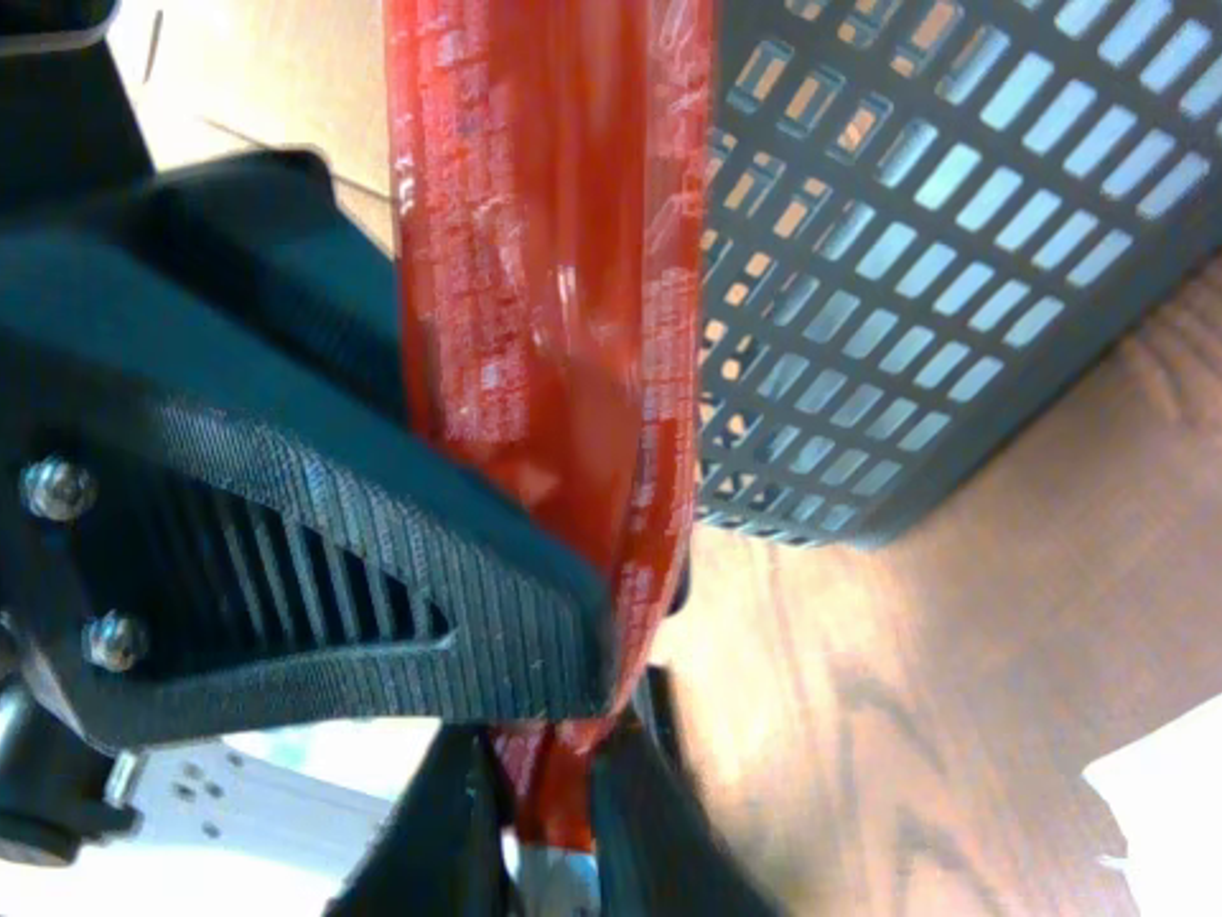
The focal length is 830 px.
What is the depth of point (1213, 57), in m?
0.298
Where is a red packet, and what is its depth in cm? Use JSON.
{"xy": [548, 92], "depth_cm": 6.7}
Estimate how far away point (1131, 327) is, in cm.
38.7
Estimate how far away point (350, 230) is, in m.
0.106
